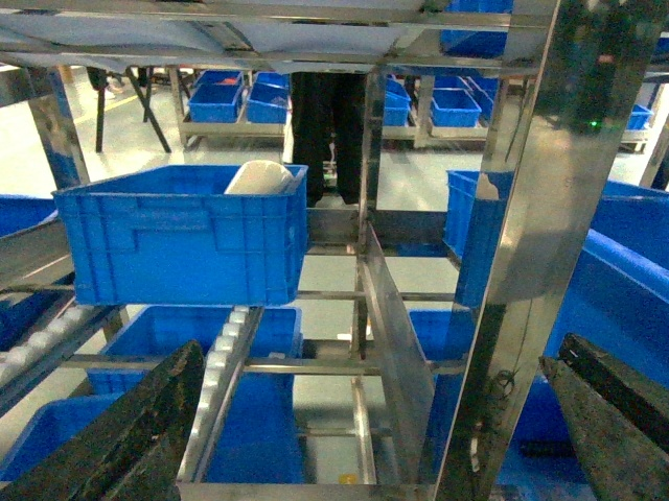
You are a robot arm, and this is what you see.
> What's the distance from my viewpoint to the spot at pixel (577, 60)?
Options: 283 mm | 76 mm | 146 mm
146 mm
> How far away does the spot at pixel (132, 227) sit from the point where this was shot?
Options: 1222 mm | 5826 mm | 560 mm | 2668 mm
560 mm
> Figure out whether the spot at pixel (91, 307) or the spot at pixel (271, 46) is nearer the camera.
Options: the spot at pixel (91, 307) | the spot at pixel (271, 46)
the spot at pixel (271, 46)
